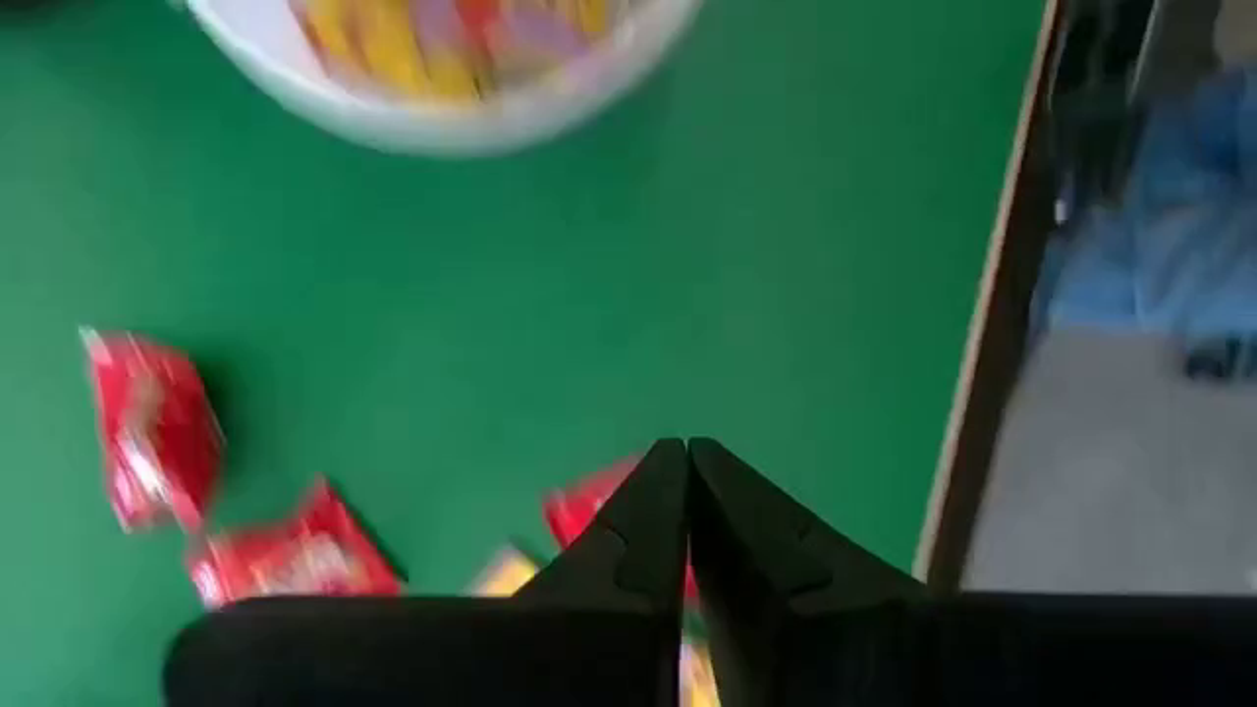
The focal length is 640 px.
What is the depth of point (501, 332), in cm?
28.9
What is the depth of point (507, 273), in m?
0.284
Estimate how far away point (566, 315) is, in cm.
28.9
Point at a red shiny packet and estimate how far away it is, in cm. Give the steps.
Location: (154, 413)
Opposite edges: (145, 343), (172, 516)
Size in pixels = √((172 - 145)² + (516 - 343)²) = 175 px
Actual size ≈ 8.0 cm
Distance = focal length × actual size / size in pixels = 640 × 8.0 / 175 = 29.3 cm
